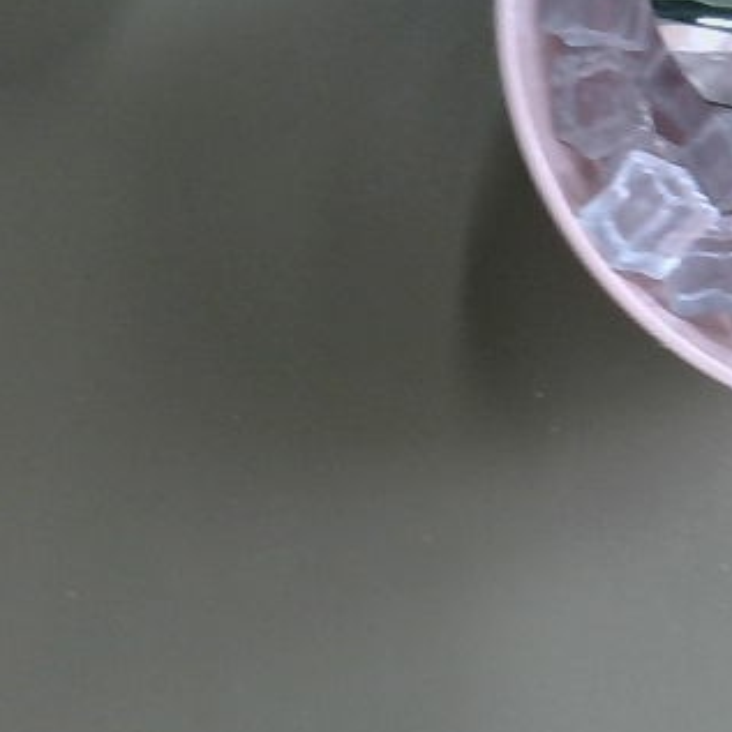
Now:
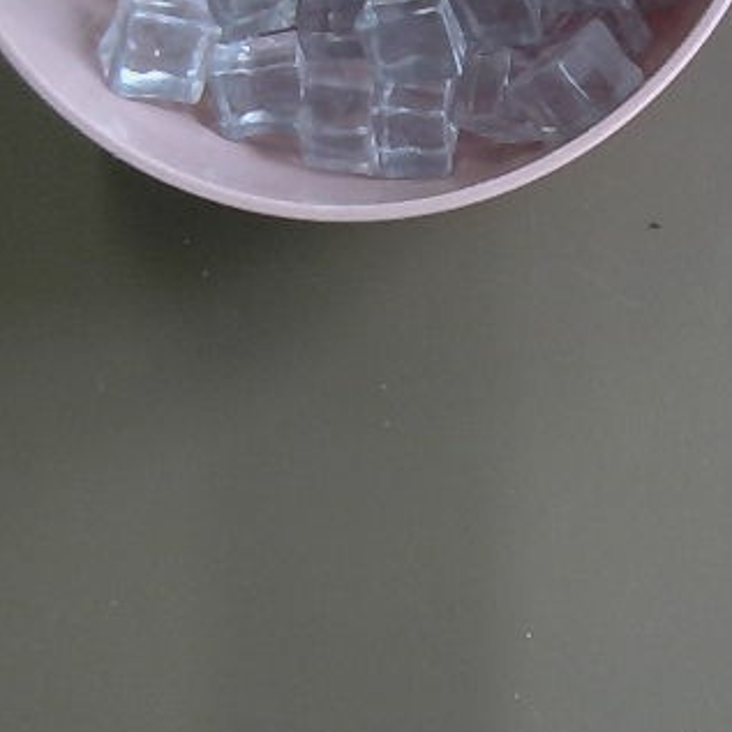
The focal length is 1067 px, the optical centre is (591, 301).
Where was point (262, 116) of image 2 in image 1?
[718, 296]
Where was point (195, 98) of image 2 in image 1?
[662, 273]
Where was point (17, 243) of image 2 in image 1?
[359, 375]
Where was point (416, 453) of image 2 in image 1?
out of view
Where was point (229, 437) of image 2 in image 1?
[560, 605]
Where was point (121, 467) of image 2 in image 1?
[440, 626]
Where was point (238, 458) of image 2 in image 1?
[567, 629]
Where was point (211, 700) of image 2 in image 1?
out of view
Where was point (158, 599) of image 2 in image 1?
out of view
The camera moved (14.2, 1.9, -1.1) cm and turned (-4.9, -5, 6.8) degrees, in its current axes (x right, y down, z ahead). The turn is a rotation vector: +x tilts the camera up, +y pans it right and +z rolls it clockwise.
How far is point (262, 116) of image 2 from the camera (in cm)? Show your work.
In image 1: (718, 296)
Lens distortion: small
With the camera's turn undone = (718, 296) rotated by (4.9, 5, -6.8) degrees = (807, 183)
Shift in x = 807 − 262 = 545 px
Pixels from centre = 807 − 591 = 216 px
Depth = (focal length × move right − pixels from centre × move ahead) / shift = (1067 × 14.2 − 216 × (-1.1)) / 545 = (15151.4 − (-237.6)) / 545 = 15389 / 545 = 28.2 cm
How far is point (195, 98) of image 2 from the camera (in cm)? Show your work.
In image 1: (662, 273)
Lens distortion: small
With the camera's turn undone = (662, 273) rotated by (4.9, 5, -6.8) degrees = (748, 167)
Shift in x = 748 − 195 = 553 px
Pixels from centre = 748 − 591 = 157 px
Depth = (focal length × move right − pixels from centre × move ahead) / shift = (1067 × 14.2 − 157 × (-1.1)) / 553 = (15151.4 − (-172.7)) / 553 = 15324.1 / 553 = 27.7 cm
